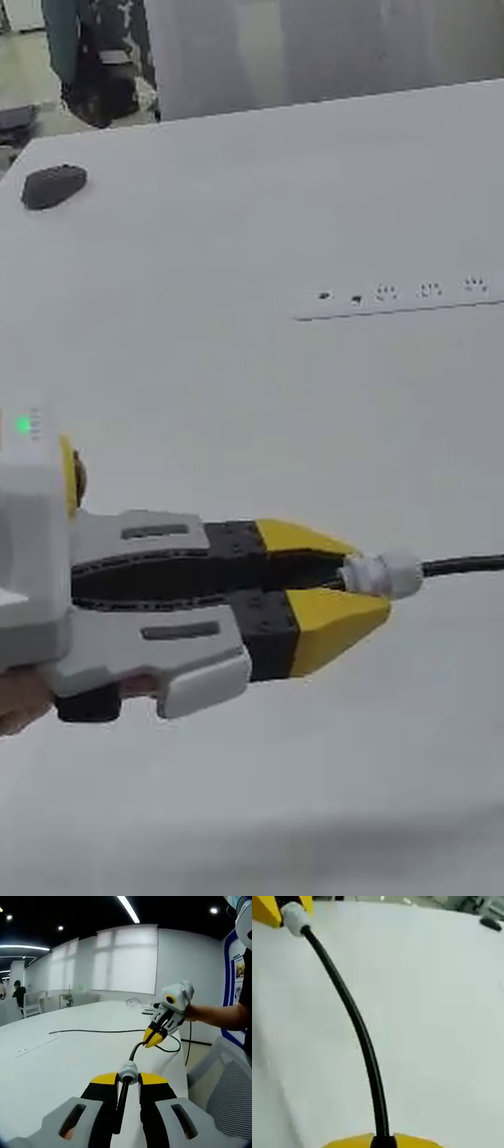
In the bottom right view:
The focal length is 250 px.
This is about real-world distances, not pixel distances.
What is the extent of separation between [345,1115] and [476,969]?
0.457 meters

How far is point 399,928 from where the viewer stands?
2.007ft

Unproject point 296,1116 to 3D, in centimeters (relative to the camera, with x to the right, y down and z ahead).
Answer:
(-7.6, 8.9, 21.2)

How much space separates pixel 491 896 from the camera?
3016 millimetres

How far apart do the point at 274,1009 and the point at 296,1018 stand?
34 millimetres

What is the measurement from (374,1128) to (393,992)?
226 millimetres

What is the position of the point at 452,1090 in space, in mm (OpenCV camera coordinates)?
(88, 80, 275)

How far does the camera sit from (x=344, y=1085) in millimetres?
251

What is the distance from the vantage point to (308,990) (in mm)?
350

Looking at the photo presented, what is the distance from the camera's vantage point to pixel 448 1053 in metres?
0.318

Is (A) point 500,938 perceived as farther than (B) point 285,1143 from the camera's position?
Yes

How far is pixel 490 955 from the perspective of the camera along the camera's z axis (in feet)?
2.085

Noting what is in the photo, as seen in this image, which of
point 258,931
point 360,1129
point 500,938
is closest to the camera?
point 360,1129

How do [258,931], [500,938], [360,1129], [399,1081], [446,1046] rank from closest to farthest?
[360,1129], [399,1081], [446,1046], [258,931], [500,938]

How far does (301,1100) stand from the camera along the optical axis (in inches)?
8.87

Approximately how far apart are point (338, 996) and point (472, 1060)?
210 mm

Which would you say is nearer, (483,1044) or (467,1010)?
(483,1044)

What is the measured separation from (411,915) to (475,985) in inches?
14.63

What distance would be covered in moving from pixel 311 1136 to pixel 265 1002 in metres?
0.195

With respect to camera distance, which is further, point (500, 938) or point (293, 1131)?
point (500, 938)

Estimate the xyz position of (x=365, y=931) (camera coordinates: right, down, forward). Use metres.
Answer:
(-0.029, -0.207, 0.544)

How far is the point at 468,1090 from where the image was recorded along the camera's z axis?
0.279 metres

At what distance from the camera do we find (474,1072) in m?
0.302
